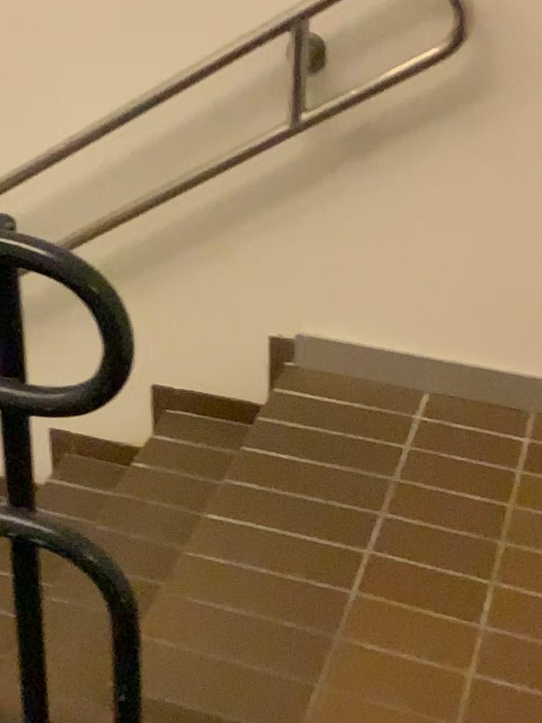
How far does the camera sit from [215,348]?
8.96 ft

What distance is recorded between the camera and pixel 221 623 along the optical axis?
2.06 m

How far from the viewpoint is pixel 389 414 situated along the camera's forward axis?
2.55m

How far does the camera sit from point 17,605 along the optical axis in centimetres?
160

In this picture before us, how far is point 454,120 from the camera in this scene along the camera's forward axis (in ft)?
7.57

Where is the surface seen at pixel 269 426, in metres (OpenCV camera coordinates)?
(0.00, 0.13, 2.55)

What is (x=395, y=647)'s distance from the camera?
2021mm

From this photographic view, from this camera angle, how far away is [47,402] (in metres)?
1.31

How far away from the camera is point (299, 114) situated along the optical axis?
7.85ft

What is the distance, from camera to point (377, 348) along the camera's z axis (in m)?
2.63

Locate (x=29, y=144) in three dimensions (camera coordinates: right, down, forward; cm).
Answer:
(-51, -46, 264)

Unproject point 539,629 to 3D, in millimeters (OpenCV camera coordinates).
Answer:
(418, 419, 2062)

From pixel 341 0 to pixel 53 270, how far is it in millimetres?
1248
